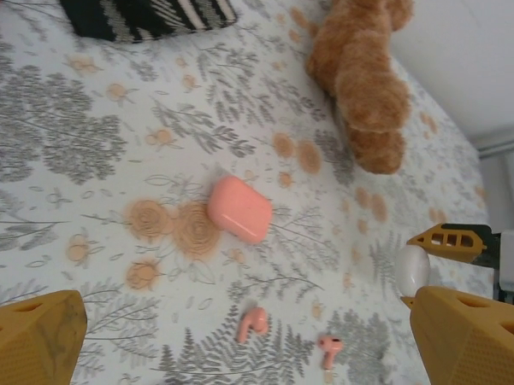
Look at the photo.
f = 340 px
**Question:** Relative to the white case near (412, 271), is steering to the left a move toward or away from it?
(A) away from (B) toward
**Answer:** A

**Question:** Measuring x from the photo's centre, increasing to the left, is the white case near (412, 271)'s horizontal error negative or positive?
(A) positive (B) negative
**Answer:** B

